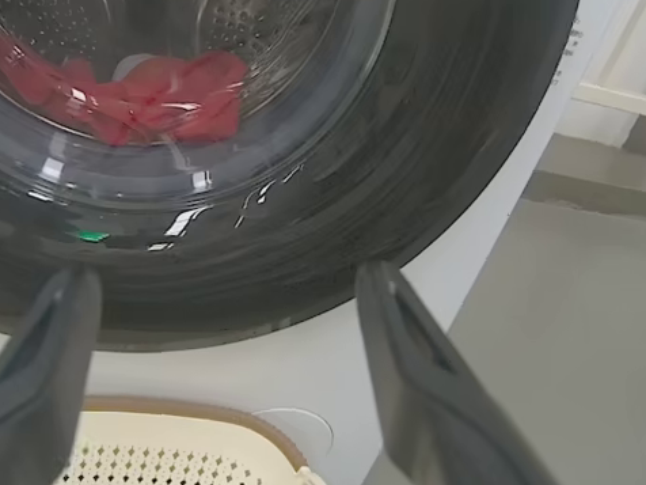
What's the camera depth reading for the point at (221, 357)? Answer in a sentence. The distance from the camera to the point at (221, 357) is 53.1cm.
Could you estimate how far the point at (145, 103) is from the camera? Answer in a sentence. The camera sees the point at (145, 103) at a depth of 44.4cm.
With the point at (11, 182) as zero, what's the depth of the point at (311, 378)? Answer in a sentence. The point at (311, 378) is farther from the camera than the point at (11, 182) by 12.7cm.
